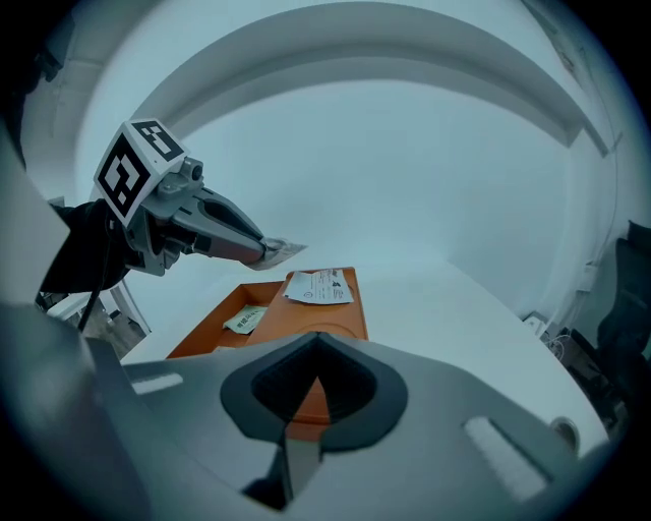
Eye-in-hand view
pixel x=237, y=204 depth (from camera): 46.2cm
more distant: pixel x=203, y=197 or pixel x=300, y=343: Pixel x=203, y=197
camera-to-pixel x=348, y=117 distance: 34.0cm
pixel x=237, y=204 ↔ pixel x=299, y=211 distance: 22.1cm
